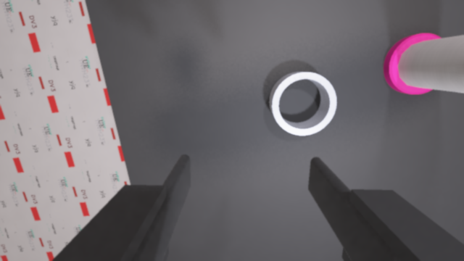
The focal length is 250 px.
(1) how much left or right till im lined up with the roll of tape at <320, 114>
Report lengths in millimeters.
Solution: right 128mm
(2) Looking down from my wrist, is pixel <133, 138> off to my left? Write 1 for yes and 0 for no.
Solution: 1
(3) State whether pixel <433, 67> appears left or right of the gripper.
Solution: right
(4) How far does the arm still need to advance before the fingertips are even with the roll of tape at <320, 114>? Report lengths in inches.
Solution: around 10.0in
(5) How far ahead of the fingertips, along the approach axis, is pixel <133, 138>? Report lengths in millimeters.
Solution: around 290mm
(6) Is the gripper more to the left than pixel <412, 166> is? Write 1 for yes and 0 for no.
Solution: 1
